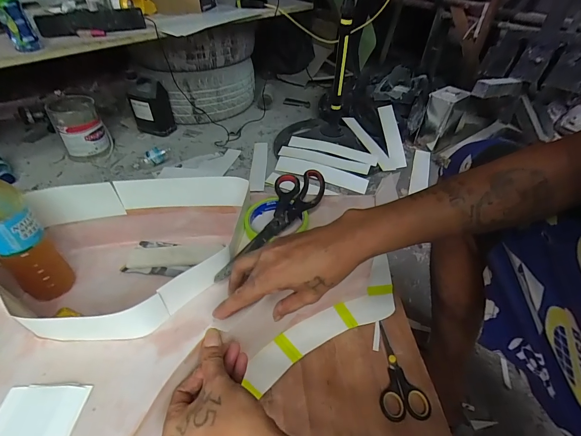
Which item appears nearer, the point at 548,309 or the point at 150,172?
the point at 548,309

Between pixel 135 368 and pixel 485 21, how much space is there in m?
1.970

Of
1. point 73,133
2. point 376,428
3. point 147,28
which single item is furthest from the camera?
point 73,133

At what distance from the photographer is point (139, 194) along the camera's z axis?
47.6cm

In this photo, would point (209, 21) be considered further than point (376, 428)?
Yes

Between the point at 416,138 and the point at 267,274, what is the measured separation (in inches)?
50.82

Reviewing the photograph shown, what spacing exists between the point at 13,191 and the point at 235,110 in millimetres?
1279

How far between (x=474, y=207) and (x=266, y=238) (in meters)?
0.242

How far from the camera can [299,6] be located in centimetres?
129.8

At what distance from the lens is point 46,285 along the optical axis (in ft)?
1.446

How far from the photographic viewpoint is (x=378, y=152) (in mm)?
1254

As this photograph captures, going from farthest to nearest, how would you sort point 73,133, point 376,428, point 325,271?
point 73,133, point 376,428, point 325,271

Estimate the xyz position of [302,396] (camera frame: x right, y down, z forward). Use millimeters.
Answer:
(16, 238, 411)

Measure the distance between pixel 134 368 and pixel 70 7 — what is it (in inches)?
61.87

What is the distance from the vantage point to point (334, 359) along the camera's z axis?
17.76 inches

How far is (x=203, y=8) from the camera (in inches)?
48.45

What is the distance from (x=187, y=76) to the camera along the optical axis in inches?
52.46

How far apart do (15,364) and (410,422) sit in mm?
449

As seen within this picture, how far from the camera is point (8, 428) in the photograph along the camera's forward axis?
259mm

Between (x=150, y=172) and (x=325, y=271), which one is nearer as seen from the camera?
(x=325, y=271)

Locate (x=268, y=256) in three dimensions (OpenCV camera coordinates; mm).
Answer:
(-22, 38, 305)

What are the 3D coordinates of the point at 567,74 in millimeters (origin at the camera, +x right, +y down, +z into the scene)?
(1037, -537, 1156)

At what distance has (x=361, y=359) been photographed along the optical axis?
1.480ft
